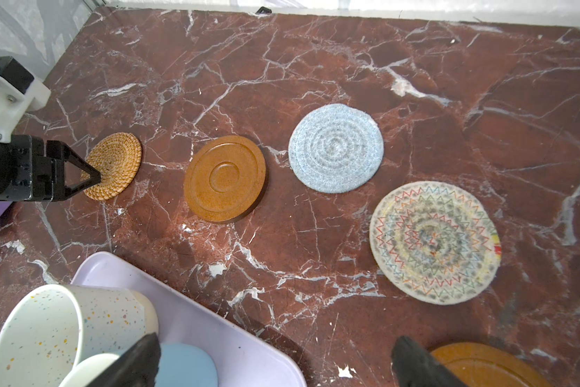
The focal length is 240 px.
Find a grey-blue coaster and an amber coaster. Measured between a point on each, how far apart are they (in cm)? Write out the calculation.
Grey-blue coaster: at (335, 144), depth: about 27.2 cm
Amber coaster: at (226, 173), depth: about 29.8 cm
Gap across the image: about 13.3 cm
Depth gap = 29.8 - 27.2 = 2.6 cm
Total distance = sqrt(gap across the image^2 + depth gap^2) = sqrt(13.3^2 + 2.6^2) = 13.6 cm
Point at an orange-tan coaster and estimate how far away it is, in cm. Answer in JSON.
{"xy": [114, 156], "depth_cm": 35.9}
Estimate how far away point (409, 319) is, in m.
0.208
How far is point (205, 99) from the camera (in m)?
0.357
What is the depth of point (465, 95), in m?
0.258
